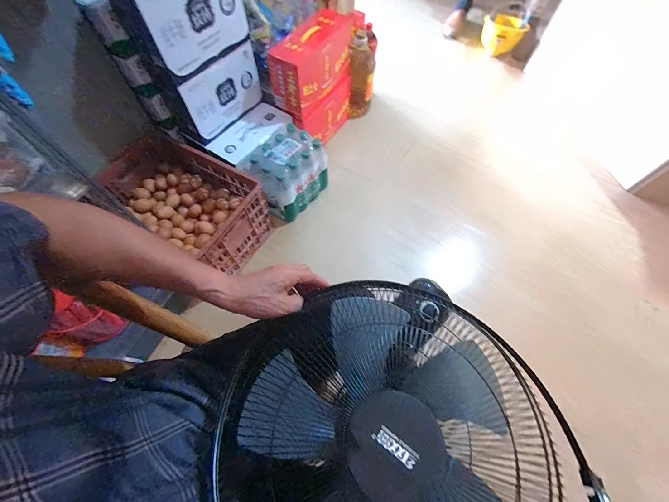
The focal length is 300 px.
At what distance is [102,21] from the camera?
2.232 ft

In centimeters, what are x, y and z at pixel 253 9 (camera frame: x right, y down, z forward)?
(-26.0, -78.1, 95.0)

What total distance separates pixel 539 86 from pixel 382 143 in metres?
1.033

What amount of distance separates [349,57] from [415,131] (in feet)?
1.376

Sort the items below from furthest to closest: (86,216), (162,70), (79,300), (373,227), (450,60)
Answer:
(450,60)
(373,227)
(162,70)
(79,300)
(86,216)

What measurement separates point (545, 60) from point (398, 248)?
1.275m

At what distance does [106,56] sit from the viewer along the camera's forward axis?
0.772 metres

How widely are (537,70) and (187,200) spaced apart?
1834 millimetres

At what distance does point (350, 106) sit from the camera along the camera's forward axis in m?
1.302

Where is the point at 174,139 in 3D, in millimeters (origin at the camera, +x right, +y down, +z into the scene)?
(-564, -395, 1041)

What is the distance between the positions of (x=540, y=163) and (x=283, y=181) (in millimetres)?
1202

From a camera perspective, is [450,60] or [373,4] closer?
[373,4]

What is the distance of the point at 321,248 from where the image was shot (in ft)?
4.147

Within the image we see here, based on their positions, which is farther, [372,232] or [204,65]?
[372,232]

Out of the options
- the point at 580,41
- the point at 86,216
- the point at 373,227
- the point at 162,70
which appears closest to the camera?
the point at 86,216

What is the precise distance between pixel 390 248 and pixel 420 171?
0.374 metres

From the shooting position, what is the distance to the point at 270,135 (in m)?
1.018

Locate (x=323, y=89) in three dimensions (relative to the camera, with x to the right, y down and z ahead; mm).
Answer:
(-43, -608, 1109)

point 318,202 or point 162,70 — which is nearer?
point 162,70

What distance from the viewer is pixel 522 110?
1.721 m

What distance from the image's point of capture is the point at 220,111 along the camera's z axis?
0.999 meters

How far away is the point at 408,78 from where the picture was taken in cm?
143.1

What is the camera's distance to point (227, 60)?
2.955 feet
